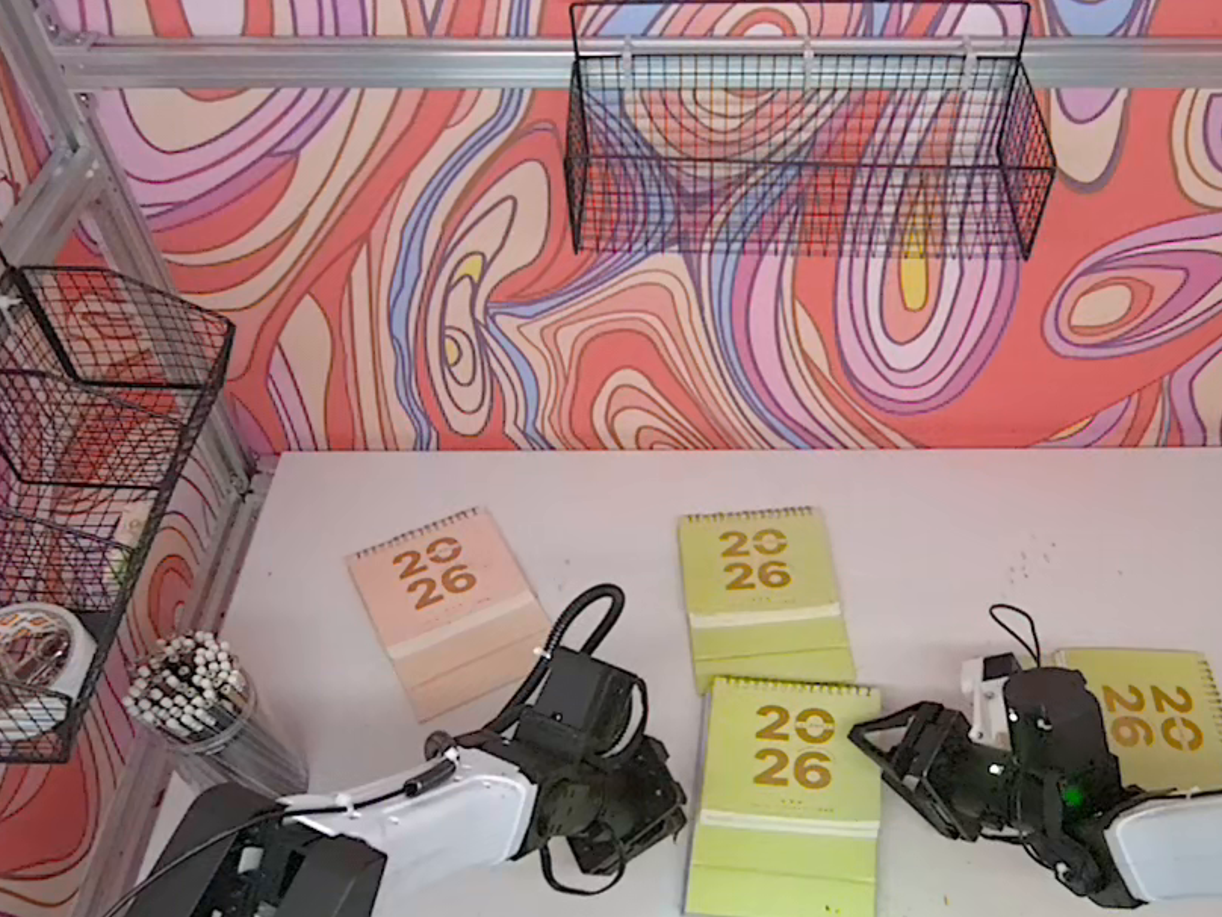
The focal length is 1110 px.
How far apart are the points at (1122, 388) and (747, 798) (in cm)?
63.0
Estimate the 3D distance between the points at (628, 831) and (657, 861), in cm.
10.4
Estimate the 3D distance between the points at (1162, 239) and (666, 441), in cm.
54.7
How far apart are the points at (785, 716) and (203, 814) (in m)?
0.557
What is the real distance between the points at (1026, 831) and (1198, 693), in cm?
34.6
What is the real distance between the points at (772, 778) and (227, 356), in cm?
56.1
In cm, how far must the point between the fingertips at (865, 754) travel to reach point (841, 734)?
2.7
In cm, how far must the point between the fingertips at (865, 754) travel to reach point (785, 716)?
7.7
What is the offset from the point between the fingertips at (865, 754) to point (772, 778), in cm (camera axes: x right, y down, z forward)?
-8.1, 1.8, -1.4
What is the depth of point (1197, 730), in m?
0.998
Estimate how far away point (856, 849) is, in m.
0.909
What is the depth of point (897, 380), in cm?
119.6
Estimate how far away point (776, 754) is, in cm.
95.2
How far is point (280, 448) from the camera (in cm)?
125.0
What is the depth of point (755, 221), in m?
1.052
